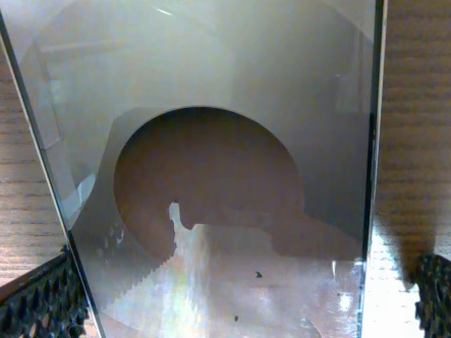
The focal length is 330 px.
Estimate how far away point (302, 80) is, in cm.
7.1
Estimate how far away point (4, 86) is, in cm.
7.9
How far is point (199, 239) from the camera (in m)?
0.086
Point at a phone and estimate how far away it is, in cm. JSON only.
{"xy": [196, 76], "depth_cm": 7.1}
